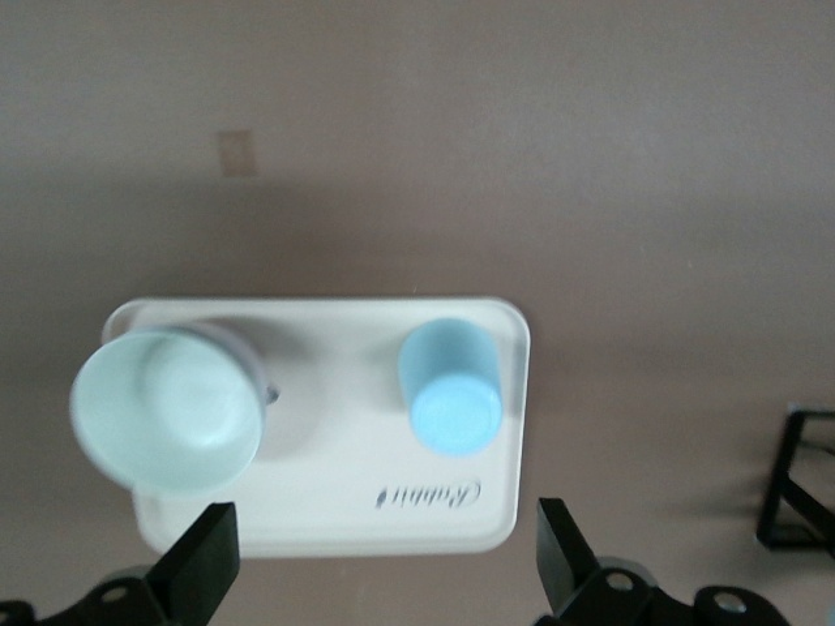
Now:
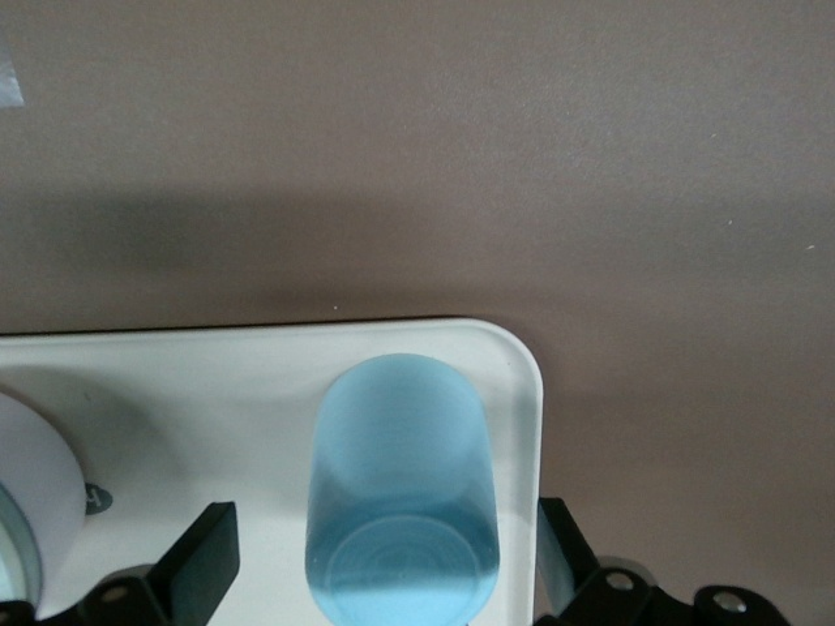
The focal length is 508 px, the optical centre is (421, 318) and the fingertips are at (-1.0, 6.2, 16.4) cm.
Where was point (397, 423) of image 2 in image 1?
[453, 349]
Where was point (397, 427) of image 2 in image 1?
[453, 351]
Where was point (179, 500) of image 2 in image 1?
[319, 396]
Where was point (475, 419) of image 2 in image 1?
[491, 352]
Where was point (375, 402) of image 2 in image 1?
[439, 340]
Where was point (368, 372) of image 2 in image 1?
[432, 326]
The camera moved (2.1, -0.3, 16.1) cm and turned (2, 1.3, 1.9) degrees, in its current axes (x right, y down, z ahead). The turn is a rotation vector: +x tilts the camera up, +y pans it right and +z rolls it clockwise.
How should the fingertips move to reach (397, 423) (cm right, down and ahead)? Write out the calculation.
Same point in image 1: (453, 349)
Lens distortion: small
With the camera's turn undone = (453, 349) rotated by (-2, -1.3, -1.9) degrees = (443, 366)
Parallax in y = 366 - 423 = -57 px
Pixels from centre = 366 - 318 = 48 px
Depth = (focal length × move down - pixels from centre × move ahead) / parallax = (508 × (-0.3) - 48 × 16.1) / (-57) = (-152.4 - 772.8) / (-57) = -925.2 / (-57) = 16.2 cm
Right of the camera = (x - centre x) × depth / focal length = (397 - 421) × 16.2 / 508 = -0.8 cm
Down from the camera = (y - centre y) × depth / focal length = (423 - 318) × 16.2 / 508 = 3.3 cm
From the fingertips = (right, down, depth) - fingertips = (-0.8, 3.3, 16.2) - (-1.0, 6.2, 16.4) = (0.2, -2.9, -0.2) cm
Would closing now pinch that exact spot? no
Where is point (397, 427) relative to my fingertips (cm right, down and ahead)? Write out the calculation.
Same point in image 1: (453, 351)
Lens distortion: small
With the camera's turn undone = (453, 351) rotated by (-2, -1.3, -1.9) degrees = (443, 368)
Parallax in y = 368 - 427 = -59 px
Pixels from centre = 368 - 318 = 50 px
Depth = (focal length × move down - pixels from centre × move ahead) / parallax = (508 × (-0.3) - 50 × 16.1) / (-59) = (-152.4 - 805) / (-59) = -957.4 / (-59) = 16.2 cm
Right of the camera = (x - centre x) × depth / focal length = (397 - 421) × 16.2 / 508 = -0.8 cm
Down from the camera = (y - centre y) × depth / focal length = (427 - 318) × 16.2 / 508 = 3.5 cm
From the fingertips = (right, down, depth) - fingertips = (-0.8, 3.5, 16.2) - (-1.0, 6.2, 16.4) = (0.2, -2.7, -0.2) cm
Would closing now pinch that exact spot? no
